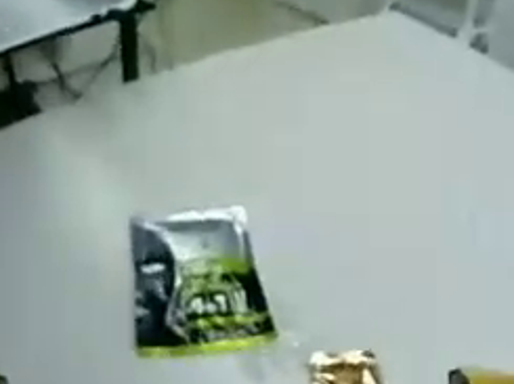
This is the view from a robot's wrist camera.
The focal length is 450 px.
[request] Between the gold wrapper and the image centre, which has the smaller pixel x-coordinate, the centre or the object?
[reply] The centre
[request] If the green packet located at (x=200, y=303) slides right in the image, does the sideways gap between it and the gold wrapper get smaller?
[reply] Yes
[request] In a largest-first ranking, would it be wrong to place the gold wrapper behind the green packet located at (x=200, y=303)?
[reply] No
